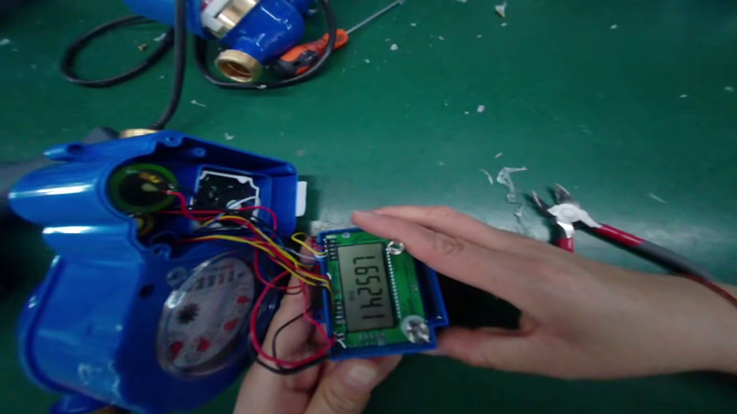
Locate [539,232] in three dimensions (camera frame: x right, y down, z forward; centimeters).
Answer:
(11.3, 2.1, 20.3)

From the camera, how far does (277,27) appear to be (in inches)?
7.70

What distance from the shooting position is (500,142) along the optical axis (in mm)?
219

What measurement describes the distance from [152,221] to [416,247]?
11.6 centimetres

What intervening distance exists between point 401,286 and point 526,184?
0.13 meters

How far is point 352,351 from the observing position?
0.15 metres

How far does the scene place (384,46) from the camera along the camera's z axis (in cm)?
24.5

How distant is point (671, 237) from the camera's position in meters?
0.20

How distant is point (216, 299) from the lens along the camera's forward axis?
153 mm

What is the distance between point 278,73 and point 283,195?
0.484ft

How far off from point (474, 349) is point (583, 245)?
117 millimetres

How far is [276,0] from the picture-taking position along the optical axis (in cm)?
18.5

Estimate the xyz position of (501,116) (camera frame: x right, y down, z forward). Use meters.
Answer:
(0.108, -0.097, 0.224)

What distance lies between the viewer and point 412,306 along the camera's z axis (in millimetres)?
152

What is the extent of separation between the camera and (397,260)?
154 millimetres

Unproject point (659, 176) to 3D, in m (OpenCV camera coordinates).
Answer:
(0.207, -0.030, 0.209)
